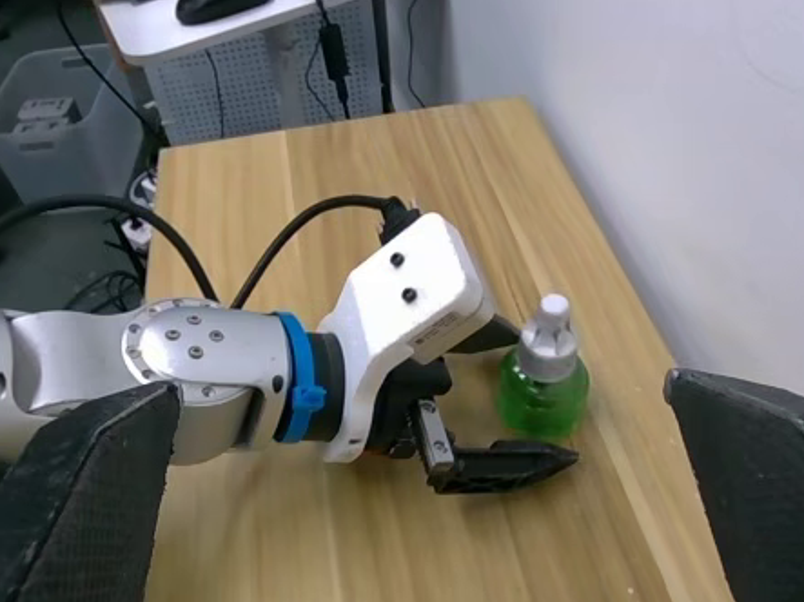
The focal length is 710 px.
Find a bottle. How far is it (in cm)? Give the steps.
Position in the image: (545, 381)
Opposite edges: (501, 367), (585, 367)
Apparent span = 585 - 501 = 84 px
True span ~ 3.8 cm
Depth = focal length * true span / apparent span = 710 * 3.8 / 84 = 32.1 cm
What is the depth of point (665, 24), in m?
0.390
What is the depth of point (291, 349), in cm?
28.7
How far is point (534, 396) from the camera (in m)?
0.327
